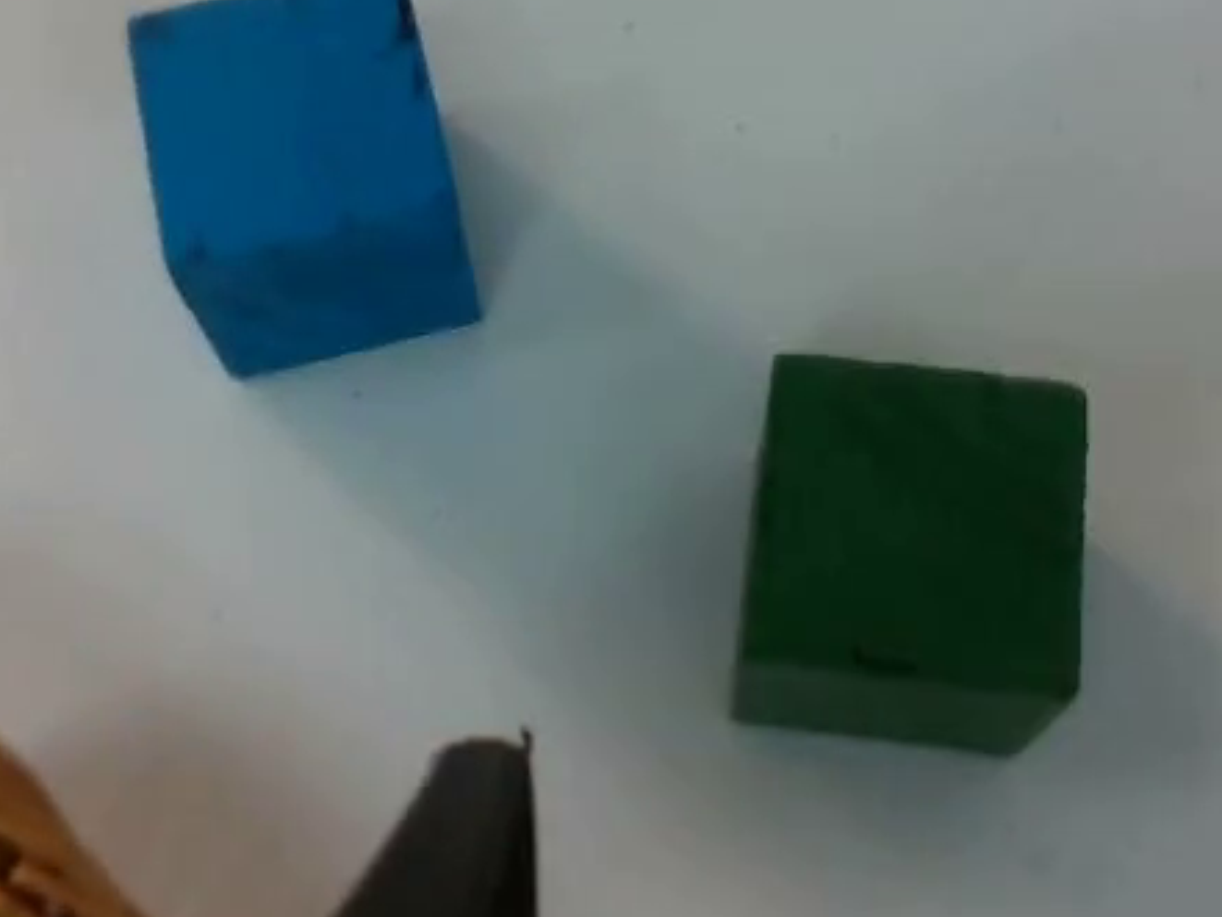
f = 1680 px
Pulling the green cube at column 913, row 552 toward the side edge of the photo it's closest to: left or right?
right
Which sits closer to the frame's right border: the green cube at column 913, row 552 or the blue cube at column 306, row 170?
the green cube
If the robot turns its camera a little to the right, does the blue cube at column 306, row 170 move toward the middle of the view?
no
